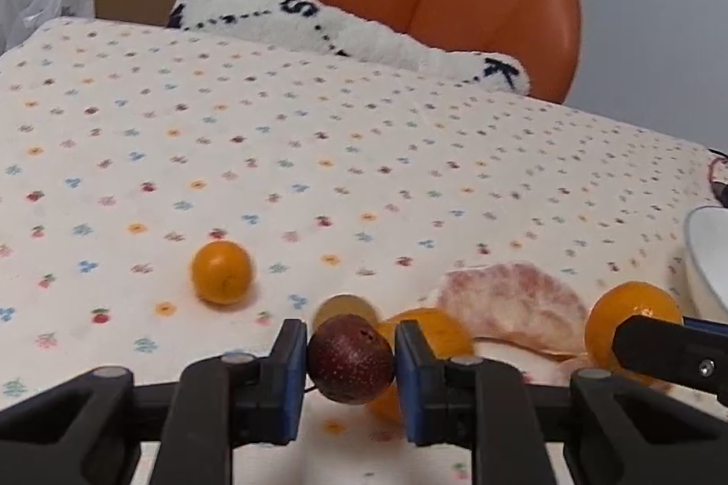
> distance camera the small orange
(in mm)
The small orange sits about 222mm away.
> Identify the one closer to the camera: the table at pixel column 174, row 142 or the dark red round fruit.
The dark red round fruit is the nearer one.
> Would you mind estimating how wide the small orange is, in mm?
Probably around 26mm.
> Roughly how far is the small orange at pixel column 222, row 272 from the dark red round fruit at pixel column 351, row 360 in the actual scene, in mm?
Best guess: 97mm.
